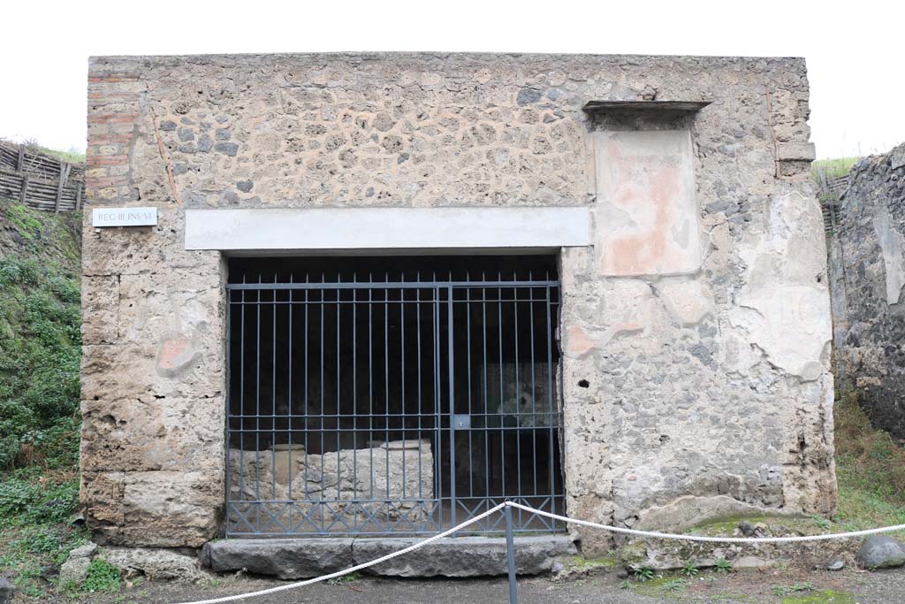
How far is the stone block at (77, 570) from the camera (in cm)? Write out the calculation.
Edges: (59, 570), (89, 570)
Real size ≈ 19.0 cm
Size in the image = 89 − 59 = 30 px
Focal length ≈ 810 px
Depth = focal length × real size / size in the image = 810 × 19.0 / 30 = 513.0 cm
